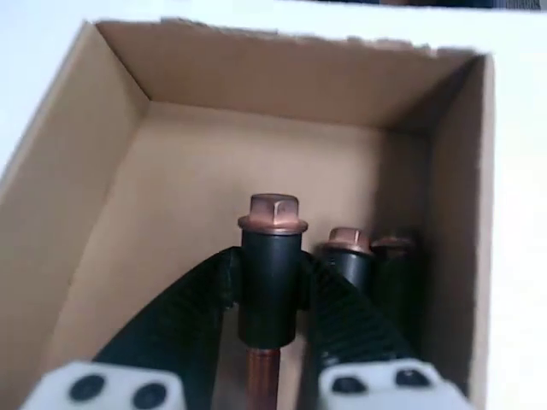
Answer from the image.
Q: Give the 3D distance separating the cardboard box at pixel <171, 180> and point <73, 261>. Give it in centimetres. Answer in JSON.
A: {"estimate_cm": 6.0}
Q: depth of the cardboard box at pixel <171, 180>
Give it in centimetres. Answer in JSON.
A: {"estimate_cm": 19.9}
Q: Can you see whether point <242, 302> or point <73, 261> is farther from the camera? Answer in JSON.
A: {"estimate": "point <73, 261>"}
